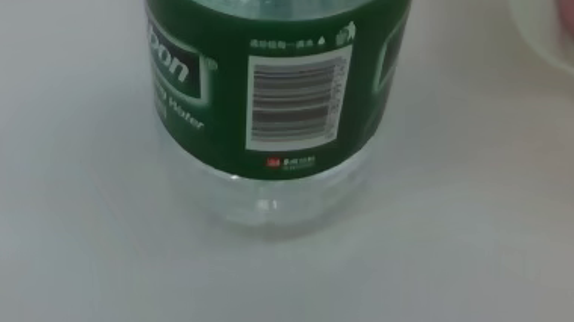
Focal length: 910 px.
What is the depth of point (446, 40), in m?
0.275
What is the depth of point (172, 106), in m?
0.213
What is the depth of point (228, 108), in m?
0.198
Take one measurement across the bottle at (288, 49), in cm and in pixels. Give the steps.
Physical size ≈ 5.4 cm
Edge pixels: (150, 49), (399, 49)
Size in pixels = 399 - 150 = 249 px
